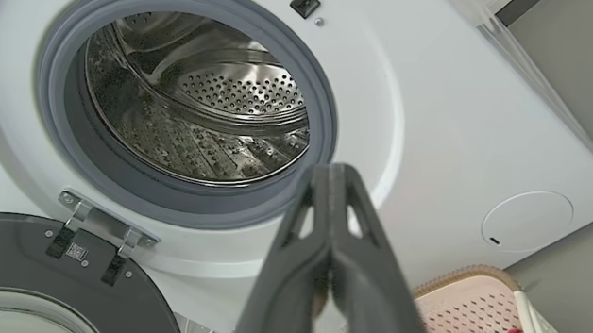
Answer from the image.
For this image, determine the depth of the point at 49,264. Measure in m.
0.580m
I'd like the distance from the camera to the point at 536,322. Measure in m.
0.433m
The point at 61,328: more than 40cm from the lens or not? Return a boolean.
true
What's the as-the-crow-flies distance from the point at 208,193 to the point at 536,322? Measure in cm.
44.7cm
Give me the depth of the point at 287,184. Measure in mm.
601mm
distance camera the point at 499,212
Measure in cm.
56.9cm
